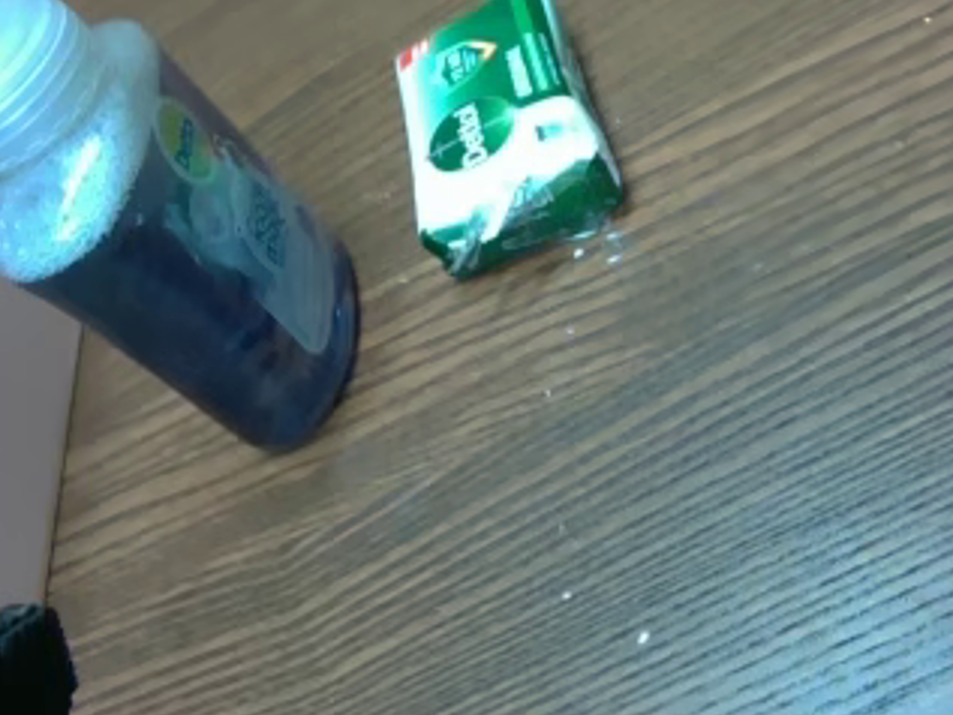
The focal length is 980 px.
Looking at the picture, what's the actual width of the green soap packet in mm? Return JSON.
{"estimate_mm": 53}
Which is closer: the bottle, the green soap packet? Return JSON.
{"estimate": "bottle"}
